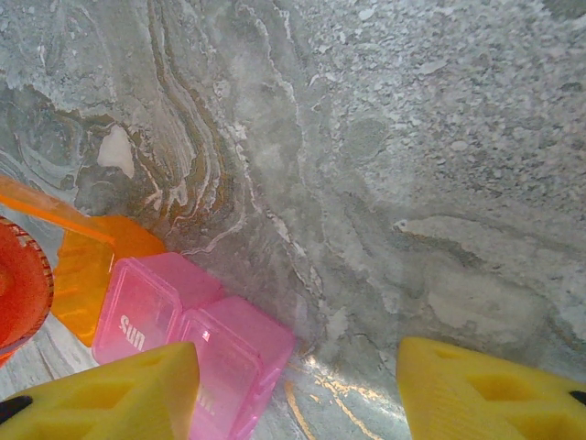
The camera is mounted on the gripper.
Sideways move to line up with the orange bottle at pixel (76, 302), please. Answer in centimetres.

left by 7.6

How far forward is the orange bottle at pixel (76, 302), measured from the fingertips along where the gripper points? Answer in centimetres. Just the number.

3.0

